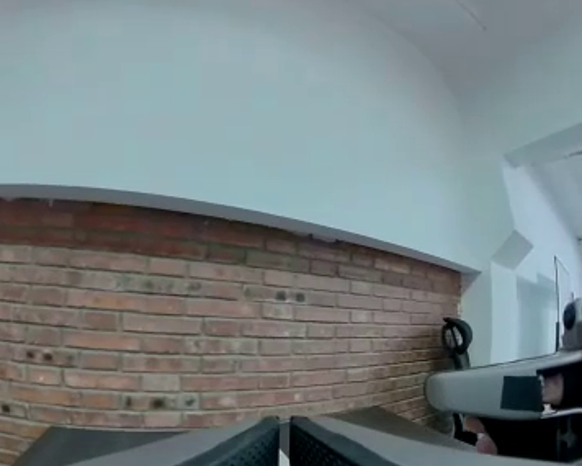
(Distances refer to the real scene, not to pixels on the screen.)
* **Euclidean the point at 452,327–the point at 501,309:** 0.472 m.
* **deeper of the point at 188,401 and the point at 452,327:** The point at 452,327.
* **the point at 90,259 or the point at 303,404 in front:** The point at 90,259.
